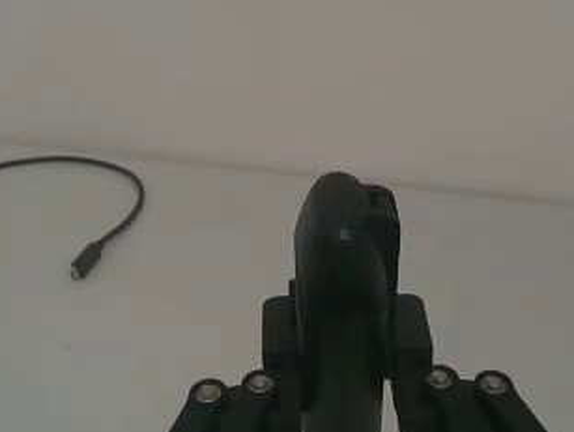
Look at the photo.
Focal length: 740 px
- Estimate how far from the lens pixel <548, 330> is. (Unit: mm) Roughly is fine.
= 483
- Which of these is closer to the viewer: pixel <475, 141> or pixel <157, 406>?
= pixel <157, 406>
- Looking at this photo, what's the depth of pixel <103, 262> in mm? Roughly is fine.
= 539
